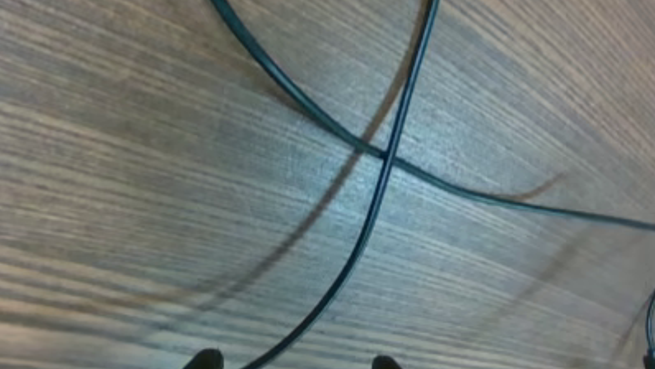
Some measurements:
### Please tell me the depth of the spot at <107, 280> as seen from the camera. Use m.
0.158

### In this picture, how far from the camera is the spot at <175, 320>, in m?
0.175

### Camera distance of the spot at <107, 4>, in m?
0.133

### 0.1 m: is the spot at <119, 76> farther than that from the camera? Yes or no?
Yes

